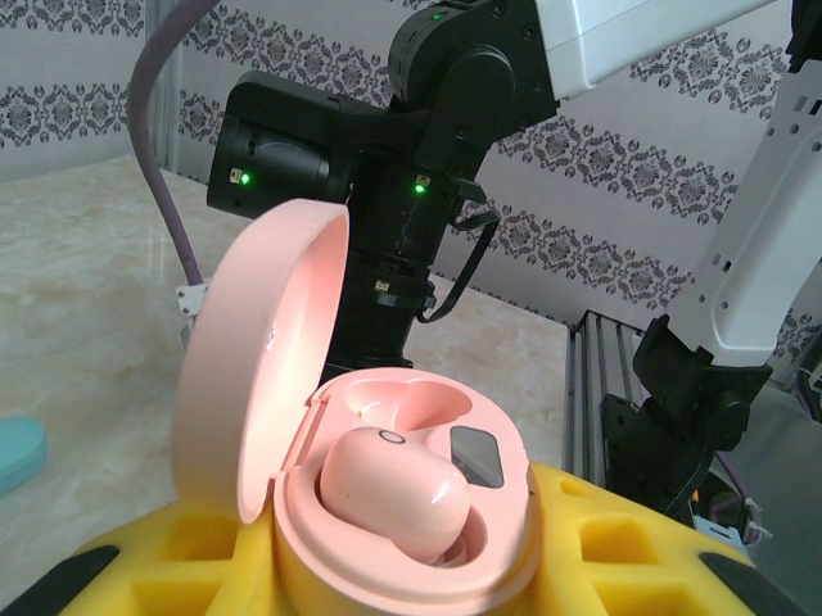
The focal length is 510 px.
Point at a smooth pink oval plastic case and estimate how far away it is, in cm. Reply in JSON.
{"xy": [229, 430], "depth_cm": 5.6}
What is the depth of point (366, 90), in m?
0.706
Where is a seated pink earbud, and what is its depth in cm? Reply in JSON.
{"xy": [383, 484], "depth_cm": 6.7}
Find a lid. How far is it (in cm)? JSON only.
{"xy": [261, 339], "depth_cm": 5.4}
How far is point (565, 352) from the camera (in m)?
0.619
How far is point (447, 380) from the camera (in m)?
0.107
